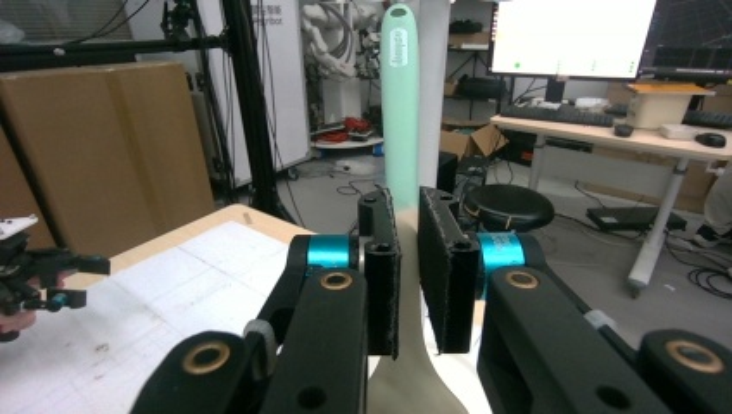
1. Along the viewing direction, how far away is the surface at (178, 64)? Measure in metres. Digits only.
1.921
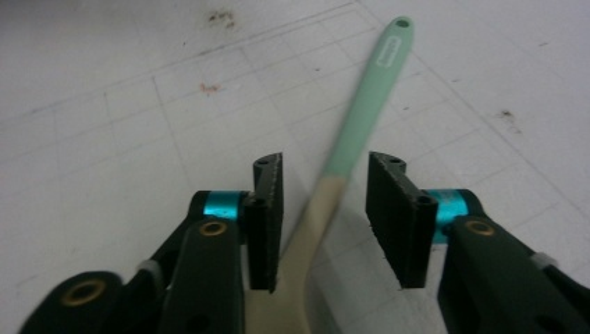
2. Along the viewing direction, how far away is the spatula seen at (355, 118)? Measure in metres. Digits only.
0.134
